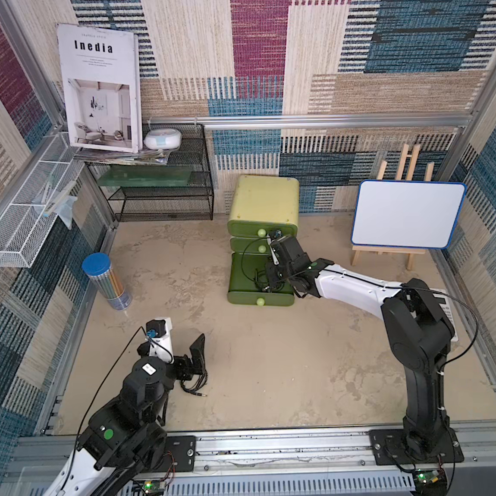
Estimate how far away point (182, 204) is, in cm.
121.3
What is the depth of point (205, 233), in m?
1.185
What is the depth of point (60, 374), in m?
0.928
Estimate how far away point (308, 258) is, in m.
0.770
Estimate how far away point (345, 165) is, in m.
1.116
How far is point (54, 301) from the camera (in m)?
0.919
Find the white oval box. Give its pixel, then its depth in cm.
(164, 138), 87.7 cm
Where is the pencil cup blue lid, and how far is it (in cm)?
(98, 266), 84.9 cm
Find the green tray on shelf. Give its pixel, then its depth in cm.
(157, 176), 100.4 cm
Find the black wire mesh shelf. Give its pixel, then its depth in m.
(168, 183), 0.958 m
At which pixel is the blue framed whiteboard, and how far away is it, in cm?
(381, 211), 98.0 cm
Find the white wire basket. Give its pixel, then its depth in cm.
(16, 241), 71.3 cm
